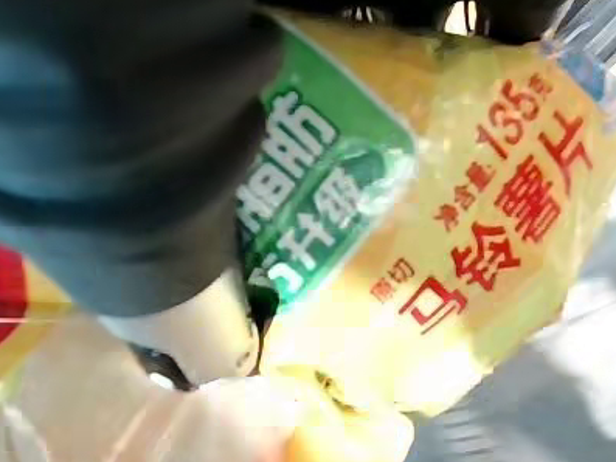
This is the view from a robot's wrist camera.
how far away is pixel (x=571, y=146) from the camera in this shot I'd say 0.091 m.
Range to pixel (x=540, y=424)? It's roughly 0.562 m from the lens.
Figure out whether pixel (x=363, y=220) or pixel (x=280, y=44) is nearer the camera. Pixel (x=280, y=44) is closer.
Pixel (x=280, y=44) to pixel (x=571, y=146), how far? That's roughly 0.060 m.
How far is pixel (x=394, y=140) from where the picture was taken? Roughly 0.082 m.
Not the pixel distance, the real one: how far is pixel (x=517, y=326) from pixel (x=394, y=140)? They're about 0.045 m apart.
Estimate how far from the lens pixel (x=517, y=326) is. 0.095 m or so.
